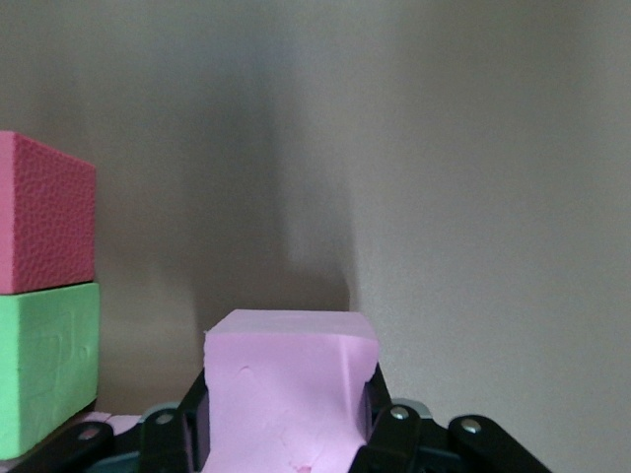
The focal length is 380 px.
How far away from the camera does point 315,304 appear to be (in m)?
0.20

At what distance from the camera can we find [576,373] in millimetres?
217

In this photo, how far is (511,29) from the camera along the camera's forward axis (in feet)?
0.71

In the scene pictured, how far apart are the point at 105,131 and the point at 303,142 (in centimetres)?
10.4

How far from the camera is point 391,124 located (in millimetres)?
211

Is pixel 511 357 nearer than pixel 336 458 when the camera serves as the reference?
No

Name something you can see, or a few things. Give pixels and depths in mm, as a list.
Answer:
- pink block [291,378]: 129 mm
- red block [44,227]: 156 mm
- green block [44,366]: 152 mm

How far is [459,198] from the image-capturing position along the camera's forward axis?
0.21 meters

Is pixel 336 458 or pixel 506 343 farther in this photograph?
pixel 506 343

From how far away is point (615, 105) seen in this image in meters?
0.22

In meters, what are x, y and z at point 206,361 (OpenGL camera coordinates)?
(-0.038, -0.042, -0.130)

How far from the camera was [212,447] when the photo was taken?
0.419 feet

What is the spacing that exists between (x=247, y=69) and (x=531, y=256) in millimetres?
190

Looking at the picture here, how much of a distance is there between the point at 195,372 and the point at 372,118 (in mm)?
166

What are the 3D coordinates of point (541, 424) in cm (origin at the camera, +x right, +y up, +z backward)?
(12.7, -10.6, -21.5)

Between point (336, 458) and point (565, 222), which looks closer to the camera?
point (336, 458)

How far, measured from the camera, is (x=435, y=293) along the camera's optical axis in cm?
21.1

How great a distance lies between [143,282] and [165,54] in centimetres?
12.1
